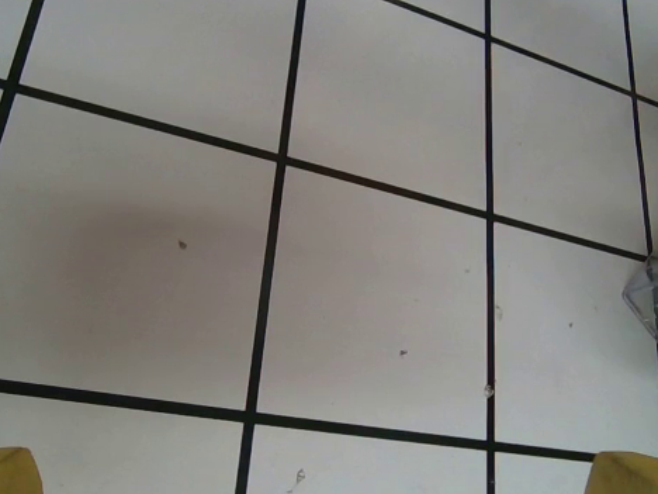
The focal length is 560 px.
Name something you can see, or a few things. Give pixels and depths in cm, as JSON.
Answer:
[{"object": "white tiled worktop", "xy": [378, 300], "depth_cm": 22.0}]

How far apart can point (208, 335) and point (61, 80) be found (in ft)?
0.347

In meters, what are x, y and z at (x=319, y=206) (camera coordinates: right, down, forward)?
(-0.004, -0.016, 0.223)

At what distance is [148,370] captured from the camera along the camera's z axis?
17.9 cm

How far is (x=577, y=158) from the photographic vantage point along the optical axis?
290 millimetres

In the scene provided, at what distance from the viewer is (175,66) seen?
217mm

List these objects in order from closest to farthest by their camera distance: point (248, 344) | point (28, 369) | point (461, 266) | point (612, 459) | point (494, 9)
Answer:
point (612, 459), point (28, 369), point (248, 344), point (461, 266), point (494, 9)

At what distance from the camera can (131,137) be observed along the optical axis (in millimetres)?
201

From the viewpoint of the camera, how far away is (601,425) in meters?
0.244

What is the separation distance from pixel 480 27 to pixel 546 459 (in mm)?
210

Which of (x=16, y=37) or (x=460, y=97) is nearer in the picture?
(x=16, y=37)

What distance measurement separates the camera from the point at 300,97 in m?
0.235

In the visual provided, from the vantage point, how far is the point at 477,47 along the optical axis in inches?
11.29

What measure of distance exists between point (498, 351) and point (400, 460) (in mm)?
65

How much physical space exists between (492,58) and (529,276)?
0.374 feet

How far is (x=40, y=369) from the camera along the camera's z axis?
166 mm

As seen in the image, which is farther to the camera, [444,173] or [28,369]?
[444,173]

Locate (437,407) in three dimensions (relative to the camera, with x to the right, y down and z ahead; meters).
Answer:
(0.042, 0.063, 0.216)
